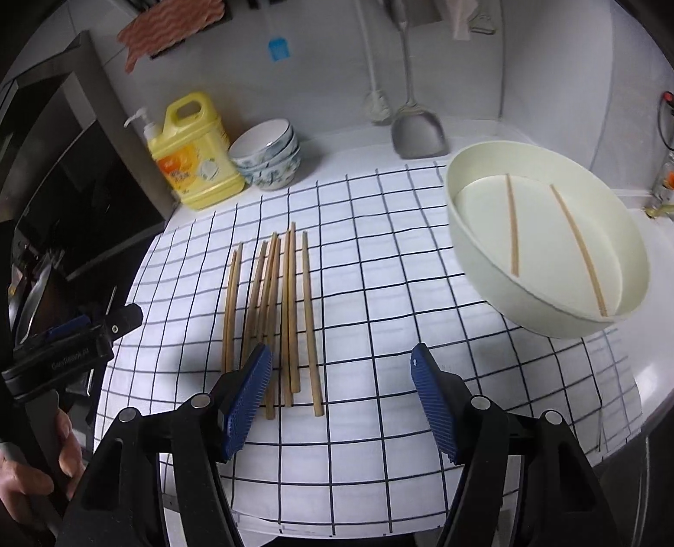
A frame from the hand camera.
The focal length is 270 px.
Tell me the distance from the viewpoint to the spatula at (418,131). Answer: About 38.7 cm
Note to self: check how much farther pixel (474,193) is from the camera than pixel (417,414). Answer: About 11.5 cm
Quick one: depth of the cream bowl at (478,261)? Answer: About 21.2 cm
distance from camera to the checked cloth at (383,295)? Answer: About 28.2 cm
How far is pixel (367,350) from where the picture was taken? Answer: About 24.9 cm
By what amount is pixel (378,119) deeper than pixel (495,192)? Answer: About 12.6 cm
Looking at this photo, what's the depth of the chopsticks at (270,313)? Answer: About 29.3 cm
